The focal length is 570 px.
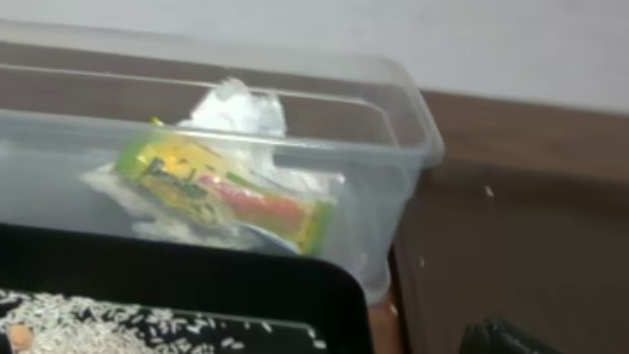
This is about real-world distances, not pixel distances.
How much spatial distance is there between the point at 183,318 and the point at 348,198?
112mm

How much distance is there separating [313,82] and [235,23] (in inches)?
8.93

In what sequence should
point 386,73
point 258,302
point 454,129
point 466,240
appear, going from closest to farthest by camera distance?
1. point 258,302
2. point 386,73
3. point 466,240
4. point 454,129

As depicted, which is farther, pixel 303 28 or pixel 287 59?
pixel 303 28

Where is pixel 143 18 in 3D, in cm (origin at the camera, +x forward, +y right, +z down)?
(58.3, -18.4, -17.2)

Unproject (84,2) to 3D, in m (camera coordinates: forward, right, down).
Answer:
(0.571, -0.247, -0.188)

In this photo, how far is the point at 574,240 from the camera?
437 mm

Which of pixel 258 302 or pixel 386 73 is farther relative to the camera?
pixel 386 73

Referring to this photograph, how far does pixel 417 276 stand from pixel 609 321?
11.3 cm

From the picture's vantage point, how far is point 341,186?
304 mm

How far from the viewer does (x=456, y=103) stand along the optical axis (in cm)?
61.4

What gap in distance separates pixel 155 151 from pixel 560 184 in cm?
35.5

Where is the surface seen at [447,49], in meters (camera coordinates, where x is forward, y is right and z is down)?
(0.614, 0.137, -0.135)

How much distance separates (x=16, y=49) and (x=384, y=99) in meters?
0.27

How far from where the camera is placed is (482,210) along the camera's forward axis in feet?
1.47

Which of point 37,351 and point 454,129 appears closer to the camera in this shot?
point 37,351

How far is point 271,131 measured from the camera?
40.7 centimetres

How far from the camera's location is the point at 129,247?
0.30 m

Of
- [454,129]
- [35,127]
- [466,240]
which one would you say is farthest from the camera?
[454,129]

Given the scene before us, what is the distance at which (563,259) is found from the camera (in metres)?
0.41

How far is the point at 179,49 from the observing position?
40.2 centimetres

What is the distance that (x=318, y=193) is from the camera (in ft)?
1.01

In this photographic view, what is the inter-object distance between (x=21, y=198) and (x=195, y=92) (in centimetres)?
15.1
